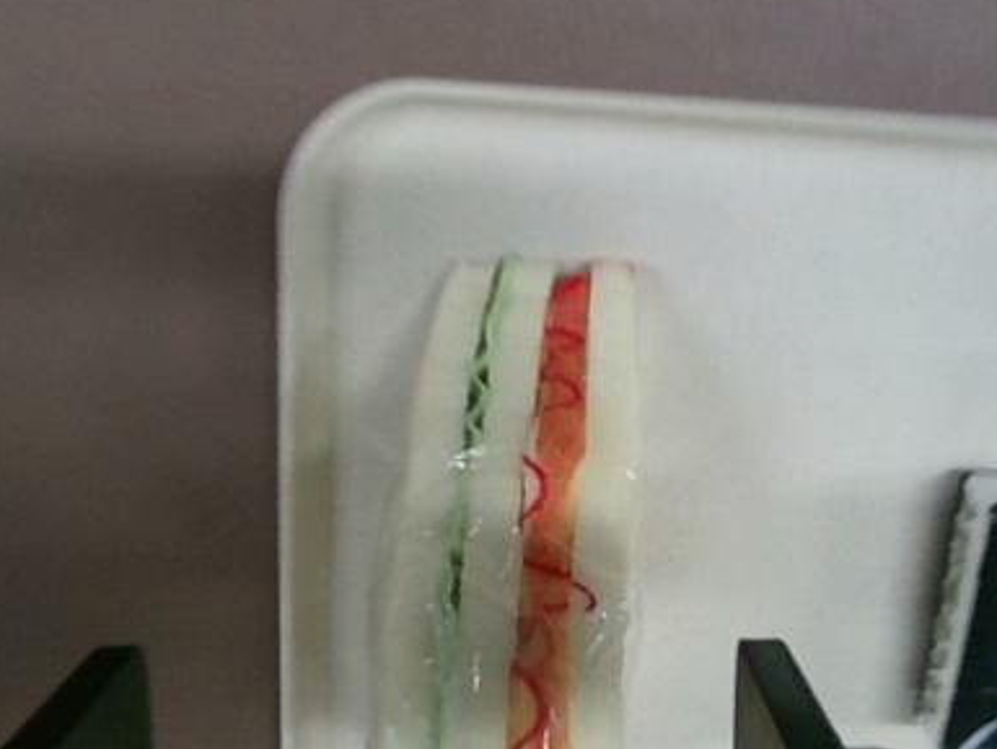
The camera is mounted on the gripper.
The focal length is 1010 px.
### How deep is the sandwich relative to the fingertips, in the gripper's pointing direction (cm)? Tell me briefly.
Still 4 cm.

